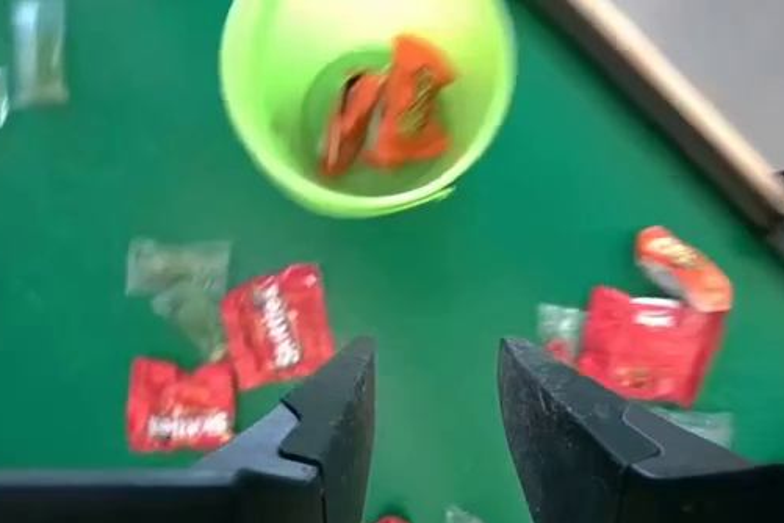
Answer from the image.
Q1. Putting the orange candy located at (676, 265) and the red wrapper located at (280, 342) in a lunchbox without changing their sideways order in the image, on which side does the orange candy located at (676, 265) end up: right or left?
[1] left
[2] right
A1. [2] right

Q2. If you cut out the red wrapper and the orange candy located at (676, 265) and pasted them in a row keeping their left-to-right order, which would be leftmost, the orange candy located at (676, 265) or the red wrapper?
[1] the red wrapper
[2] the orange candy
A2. [1] the red wrapper

